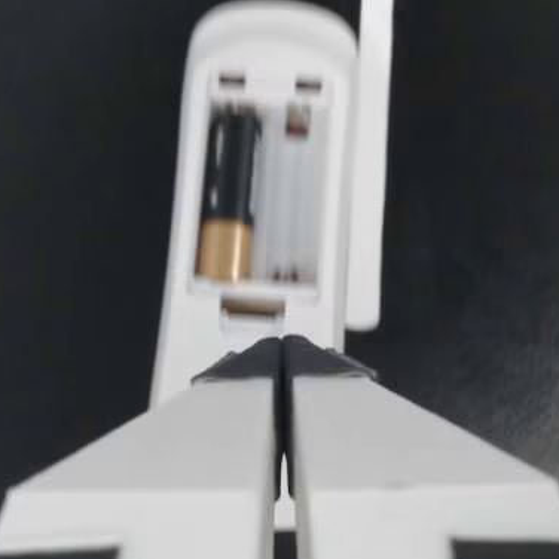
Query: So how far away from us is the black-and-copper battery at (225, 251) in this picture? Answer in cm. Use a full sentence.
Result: The range from the camera to the black-and-copper battery at (225, 251) is 23.1 cm.
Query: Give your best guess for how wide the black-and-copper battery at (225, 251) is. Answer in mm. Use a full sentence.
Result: The breadth of the black-and-copper battery at (225, 251) is about 13 mm.
